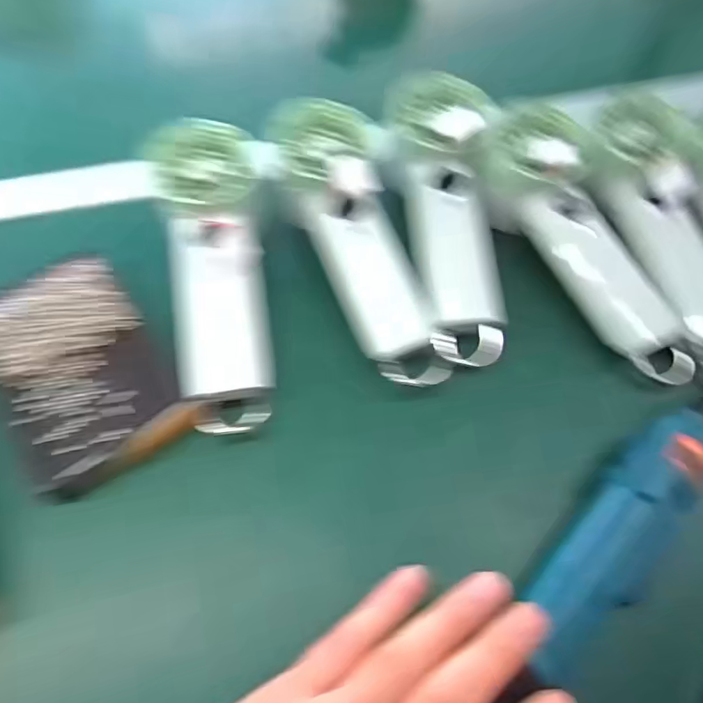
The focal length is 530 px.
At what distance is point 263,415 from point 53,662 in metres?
0.368

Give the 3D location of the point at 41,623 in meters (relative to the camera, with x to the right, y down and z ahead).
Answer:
(-0.281, 0.248, 0.477)

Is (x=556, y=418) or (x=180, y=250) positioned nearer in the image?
(x=180, y=250)

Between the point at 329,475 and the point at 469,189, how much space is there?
311mm

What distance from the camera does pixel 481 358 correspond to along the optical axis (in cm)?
31.9

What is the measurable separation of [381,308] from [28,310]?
0.215 meters

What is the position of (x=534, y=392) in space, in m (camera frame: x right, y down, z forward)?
(0.132, 0.030, 0.380)

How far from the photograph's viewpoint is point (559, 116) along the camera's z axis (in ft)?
1.149

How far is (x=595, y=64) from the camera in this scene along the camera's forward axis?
0.784 m

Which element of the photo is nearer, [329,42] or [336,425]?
[336,425]

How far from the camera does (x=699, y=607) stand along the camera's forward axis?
0.783 ft

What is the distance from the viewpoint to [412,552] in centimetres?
48.5

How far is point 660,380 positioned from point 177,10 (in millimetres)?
1191

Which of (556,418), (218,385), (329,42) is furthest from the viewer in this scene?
(329,42)

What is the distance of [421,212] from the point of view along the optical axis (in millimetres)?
348

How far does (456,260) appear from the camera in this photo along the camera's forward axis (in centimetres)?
33.7

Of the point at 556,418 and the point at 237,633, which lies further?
the point at 237,633

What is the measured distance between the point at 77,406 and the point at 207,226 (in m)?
0.128

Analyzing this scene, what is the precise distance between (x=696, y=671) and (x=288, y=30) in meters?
1.231

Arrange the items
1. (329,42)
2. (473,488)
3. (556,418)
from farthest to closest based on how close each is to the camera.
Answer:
(329,42), (473,488), (556,418)

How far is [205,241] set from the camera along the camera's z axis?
0.317 m

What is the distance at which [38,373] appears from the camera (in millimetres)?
304

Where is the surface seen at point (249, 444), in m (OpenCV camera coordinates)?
(-0.106, 0.097, 0.546)
